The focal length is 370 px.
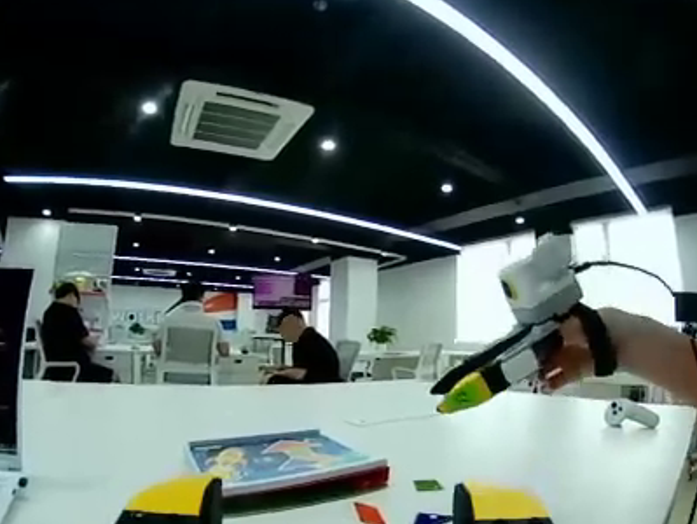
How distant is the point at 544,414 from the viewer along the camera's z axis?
0.61 metres

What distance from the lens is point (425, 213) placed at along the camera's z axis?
412.0cm

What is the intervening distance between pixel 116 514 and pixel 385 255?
15.308 feet

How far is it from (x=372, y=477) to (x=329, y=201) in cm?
362.3

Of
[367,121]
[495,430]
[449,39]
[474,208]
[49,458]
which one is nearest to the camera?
[49,458]

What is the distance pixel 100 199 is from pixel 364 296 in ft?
11.13

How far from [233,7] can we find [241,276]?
3.37 m

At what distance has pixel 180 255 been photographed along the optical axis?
14.192 feet

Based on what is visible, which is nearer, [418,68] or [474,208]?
[418,68]

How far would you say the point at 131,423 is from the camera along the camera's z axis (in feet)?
1.43

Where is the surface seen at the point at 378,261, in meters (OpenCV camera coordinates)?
(0.395, -0.013, 4.914)

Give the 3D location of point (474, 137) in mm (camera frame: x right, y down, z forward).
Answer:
(1006, -1014, 2726)

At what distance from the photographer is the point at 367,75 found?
2.19 m

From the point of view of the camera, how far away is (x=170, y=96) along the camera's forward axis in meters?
2.21

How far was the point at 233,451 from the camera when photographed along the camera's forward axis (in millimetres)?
365

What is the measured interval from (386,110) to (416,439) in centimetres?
245.0

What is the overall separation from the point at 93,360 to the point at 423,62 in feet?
9.42

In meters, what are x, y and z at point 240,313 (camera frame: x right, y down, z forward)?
(-1.255, 0.587, 4.133)

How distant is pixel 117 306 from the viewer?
3737 millimetres

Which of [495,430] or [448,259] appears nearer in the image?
[495,430]

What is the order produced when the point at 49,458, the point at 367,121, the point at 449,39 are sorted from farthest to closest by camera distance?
the point at 367,121
the point at 449,39
the point at 49,458

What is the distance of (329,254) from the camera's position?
478.4 cm

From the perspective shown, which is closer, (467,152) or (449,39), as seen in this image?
(449,39)
